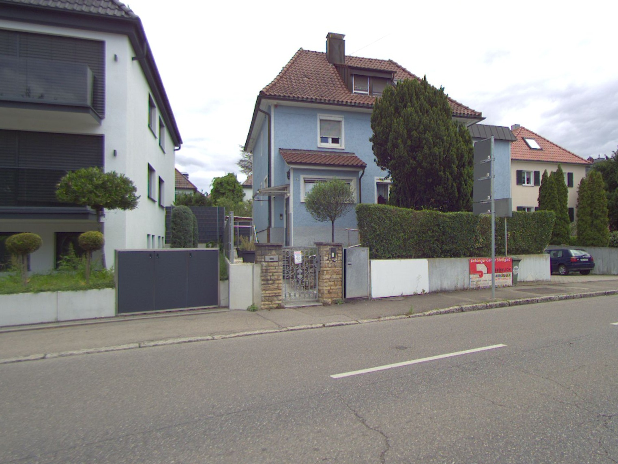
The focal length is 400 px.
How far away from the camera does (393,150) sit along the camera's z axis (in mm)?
13152

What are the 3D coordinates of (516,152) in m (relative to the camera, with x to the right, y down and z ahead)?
(17.16, -6.37, 32.04)

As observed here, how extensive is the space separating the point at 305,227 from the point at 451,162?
21.0 ft

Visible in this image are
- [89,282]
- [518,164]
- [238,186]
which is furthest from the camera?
[238,186]

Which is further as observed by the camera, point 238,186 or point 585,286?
point 238,186

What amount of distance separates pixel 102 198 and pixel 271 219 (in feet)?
29.4

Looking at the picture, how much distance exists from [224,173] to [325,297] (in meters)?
49.5

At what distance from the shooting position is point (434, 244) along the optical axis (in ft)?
37.8

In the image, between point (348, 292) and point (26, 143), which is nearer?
point (348, 292)

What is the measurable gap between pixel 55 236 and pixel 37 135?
9.72ft

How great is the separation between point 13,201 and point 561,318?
12624 millimetres

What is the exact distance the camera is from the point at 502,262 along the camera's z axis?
1269 centimetres

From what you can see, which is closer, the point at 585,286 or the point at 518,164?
the point at 585,286

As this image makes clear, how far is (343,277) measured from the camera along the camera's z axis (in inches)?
383

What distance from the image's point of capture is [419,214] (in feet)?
36.5

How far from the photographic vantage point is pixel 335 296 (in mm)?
9721

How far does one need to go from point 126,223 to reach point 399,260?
820 centimetres

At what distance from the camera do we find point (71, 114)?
37.3 ft

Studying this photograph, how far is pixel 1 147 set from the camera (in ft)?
37.4

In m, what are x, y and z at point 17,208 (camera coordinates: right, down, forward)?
(-7.18, -0.56, 10.35)

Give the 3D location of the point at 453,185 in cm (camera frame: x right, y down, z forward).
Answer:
(505, -155, 1362)

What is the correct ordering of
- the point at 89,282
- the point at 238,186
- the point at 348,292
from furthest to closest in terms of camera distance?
1. the point at 238,186
2. the point at 348,292
3. the point at 89,282

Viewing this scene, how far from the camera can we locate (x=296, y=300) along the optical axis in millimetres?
9440
